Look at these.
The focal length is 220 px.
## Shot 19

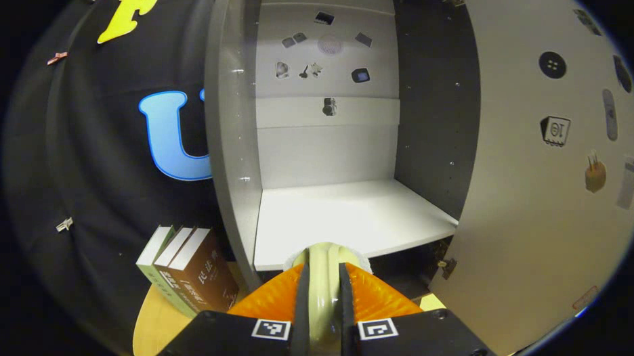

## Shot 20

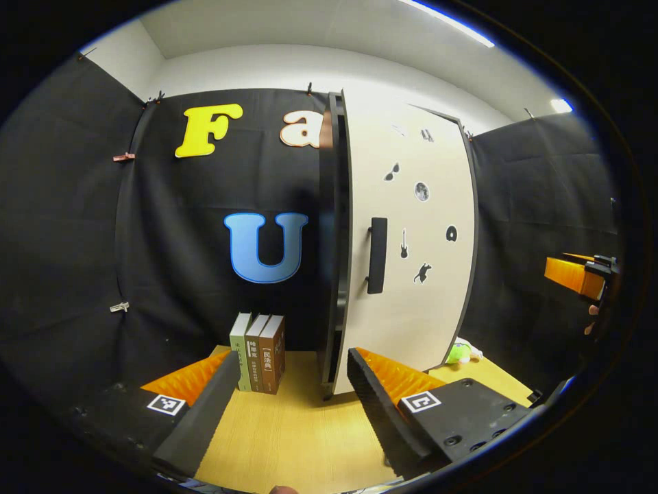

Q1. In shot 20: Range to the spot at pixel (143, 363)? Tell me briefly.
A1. The spot at pixel (143, 363) sits 55.3 centimetres from the camera.

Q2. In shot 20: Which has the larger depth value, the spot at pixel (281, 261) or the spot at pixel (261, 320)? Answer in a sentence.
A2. Between the spot at pixel (261, 320) and the spot at pixel (281, 261), the one that lies farther from the camera is the spot at pixel (281, 261).

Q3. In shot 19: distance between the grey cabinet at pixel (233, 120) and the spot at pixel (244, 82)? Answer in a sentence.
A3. The segment joining the grey cabinet at pixel (233, 120) and the spot at pixel (244, 82) has a length of 11.4 centimetres.

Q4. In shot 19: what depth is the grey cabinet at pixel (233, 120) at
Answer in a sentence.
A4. The camera is separated from the grey cabinet at pixel (233, 120) by 24.7 centimetres.

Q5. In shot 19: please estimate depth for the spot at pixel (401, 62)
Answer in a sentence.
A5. The spot at pixel (401, 62) is at a depth of 45.4 centimetres.

